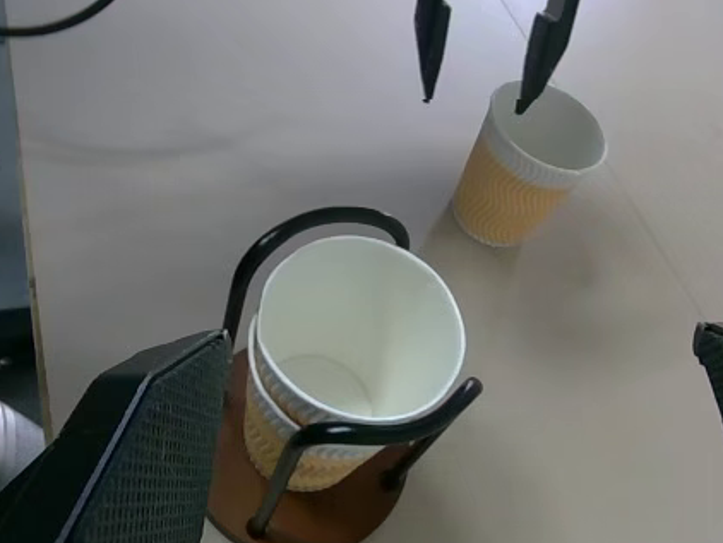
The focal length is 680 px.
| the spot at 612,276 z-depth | 17.6 in |
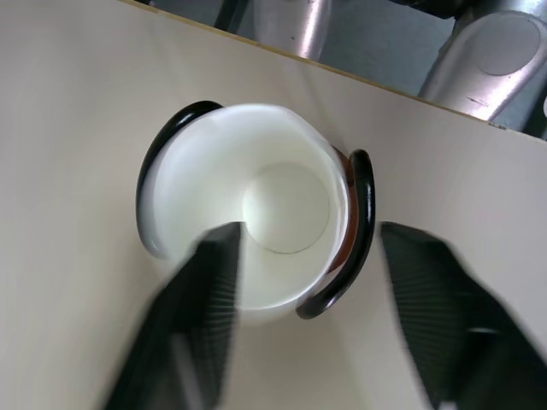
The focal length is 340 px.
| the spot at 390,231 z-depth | 3.9 in |
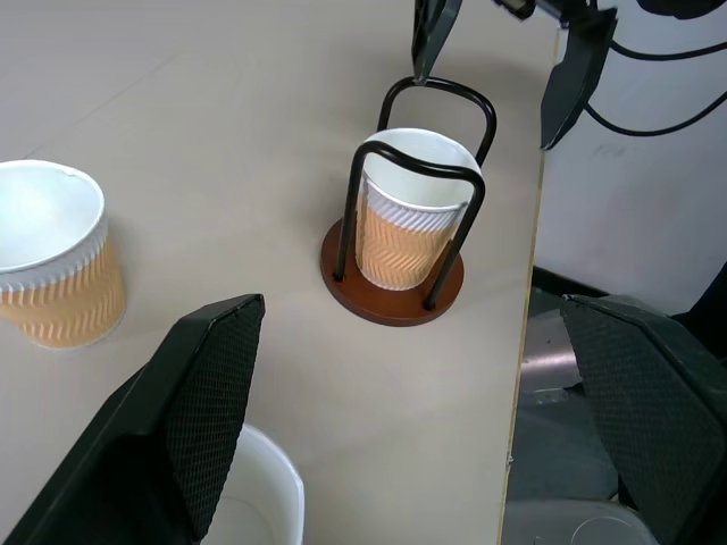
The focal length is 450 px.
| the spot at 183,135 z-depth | 15.4 in |
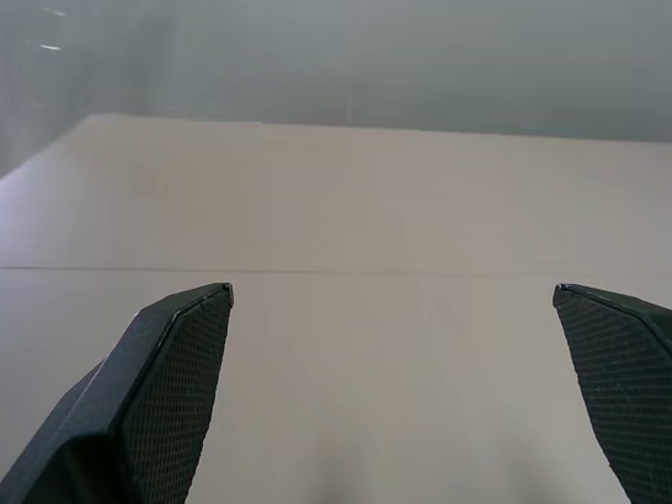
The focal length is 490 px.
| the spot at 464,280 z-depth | 13.0 in |
